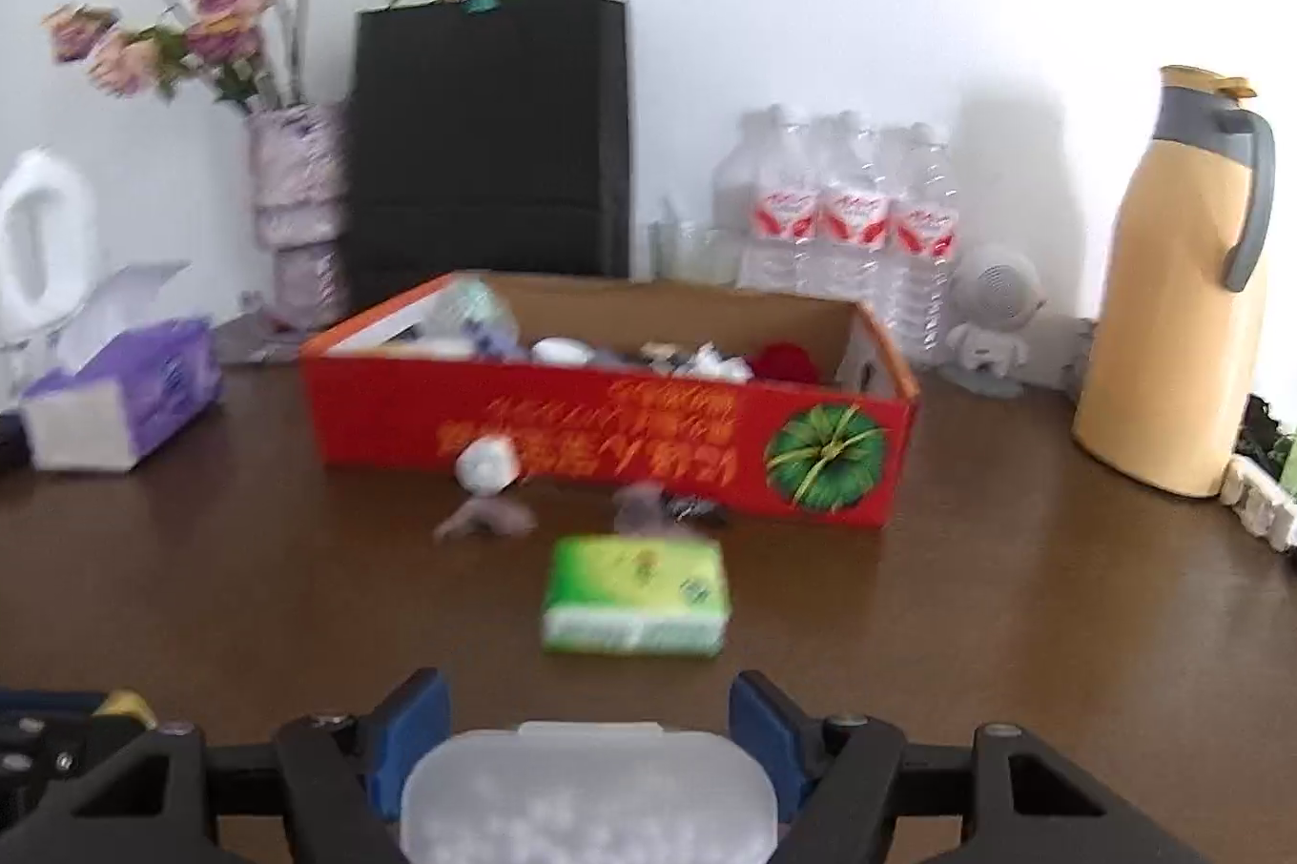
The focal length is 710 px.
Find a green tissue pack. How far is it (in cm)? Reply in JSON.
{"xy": [637, 598], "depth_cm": 26.1}
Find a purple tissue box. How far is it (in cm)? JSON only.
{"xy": [127, 402], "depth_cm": 37.6}
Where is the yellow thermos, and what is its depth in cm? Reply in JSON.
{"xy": [1181, 307], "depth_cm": 33.8}
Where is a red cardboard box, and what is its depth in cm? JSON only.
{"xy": [608, 431], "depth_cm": 34.9}
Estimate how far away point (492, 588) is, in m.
0.300
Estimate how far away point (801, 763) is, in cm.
9.1
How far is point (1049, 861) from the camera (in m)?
0.053
